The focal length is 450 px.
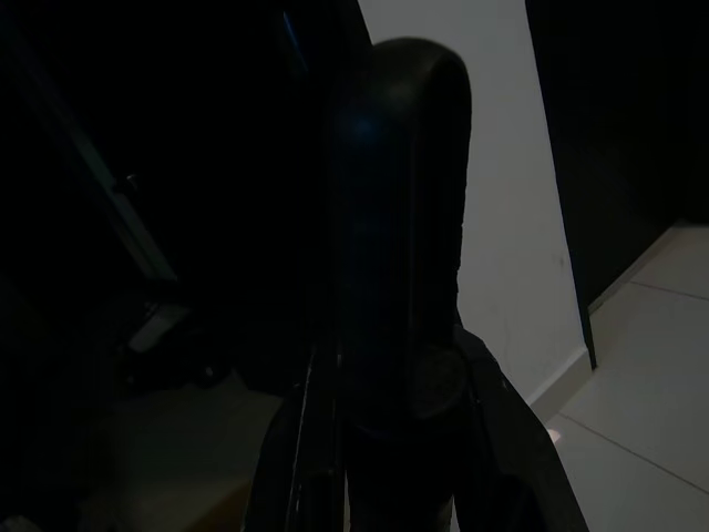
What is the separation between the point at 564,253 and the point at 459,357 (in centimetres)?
99.4

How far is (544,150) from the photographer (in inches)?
34.63

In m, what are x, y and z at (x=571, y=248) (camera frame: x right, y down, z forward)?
(0.476, -0.022, 0.973)

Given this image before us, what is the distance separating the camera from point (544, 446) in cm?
6.6

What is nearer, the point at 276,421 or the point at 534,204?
the point at 276,421

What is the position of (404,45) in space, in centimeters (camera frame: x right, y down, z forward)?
(0.8, -3.2, 6.7)

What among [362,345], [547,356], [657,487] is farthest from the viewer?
[547,356]

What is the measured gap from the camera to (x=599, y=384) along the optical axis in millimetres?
1070

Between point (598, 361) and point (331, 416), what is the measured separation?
1252mm

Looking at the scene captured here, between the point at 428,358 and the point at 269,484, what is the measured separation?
0.029 meters

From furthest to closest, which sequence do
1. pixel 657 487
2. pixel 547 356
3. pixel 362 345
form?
1. pixel 547 356
2. pixel 657 487
3. pixel 362 345

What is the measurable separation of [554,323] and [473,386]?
102.5 cm

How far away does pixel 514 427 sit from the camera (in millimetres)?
68

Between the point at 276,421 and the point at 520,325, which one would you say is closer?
the point at 276,421

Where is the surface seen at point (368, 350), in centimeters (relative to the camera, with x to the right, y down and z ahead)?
(0.2, 1.3, 6.6)

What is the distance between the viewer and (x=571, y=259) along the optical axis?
979 millimetres

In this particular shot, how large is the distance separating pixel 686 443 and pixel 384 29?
96.0 cm

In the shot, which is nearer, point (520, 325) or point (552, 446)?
point (552, 446)

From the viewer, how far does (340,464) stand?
0.065m

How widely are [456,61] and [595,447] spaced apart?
3.597 feet

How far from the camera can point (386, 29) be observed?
662 millimetres

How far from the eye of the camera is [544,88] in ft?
2.787

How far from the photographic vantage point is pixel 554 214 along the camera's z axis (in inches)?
36.45
